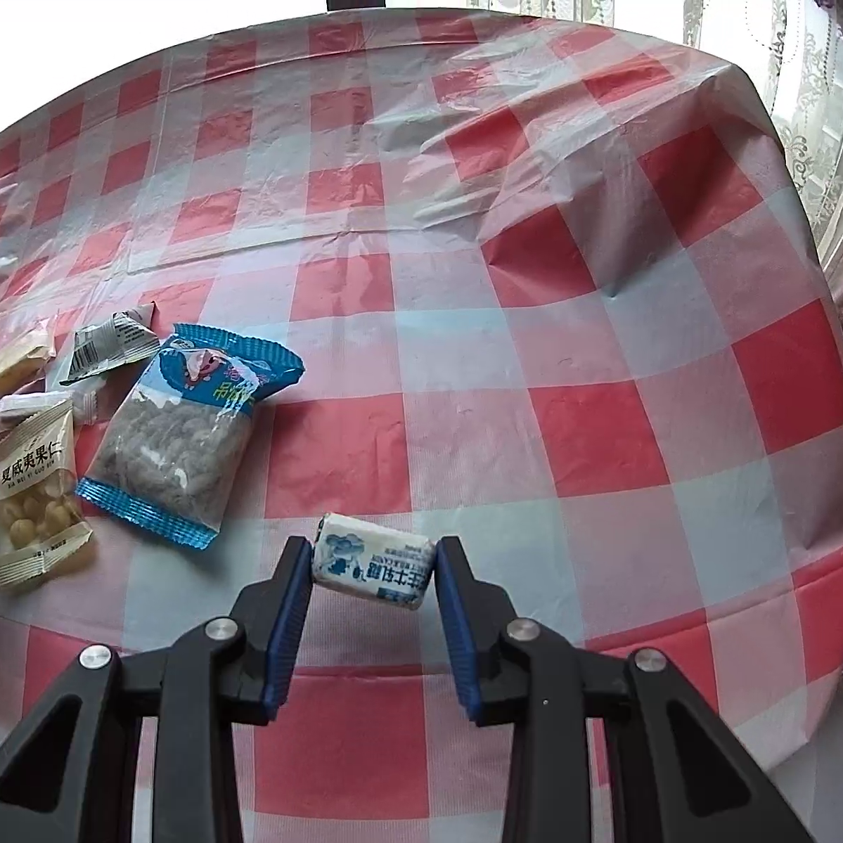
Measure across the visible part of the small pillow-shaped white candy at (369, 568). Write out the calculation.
Actual size ~ 2.1 cm
Edges: (362, 598), (380, 526)
Size in the image = sqrt((380 - 362)**2 + (598 - 526)**2) = 74 px
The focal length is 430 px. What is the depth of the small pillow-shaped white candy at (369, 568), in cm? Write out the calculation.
Depth = focal length * actual size / size in the image = 430 * 2.1 / 74 = 12.2 cm
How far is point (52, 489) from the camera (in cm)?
15.5
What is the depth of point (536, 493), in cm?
15.6
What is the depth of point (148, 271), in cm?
26.6
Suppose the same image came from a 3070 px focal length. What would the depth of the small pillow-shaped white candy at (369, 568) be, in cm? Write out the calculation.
Depth = focal length * actual size / size in the image = 3070 * 2.1 / 74 = 87.1 cm
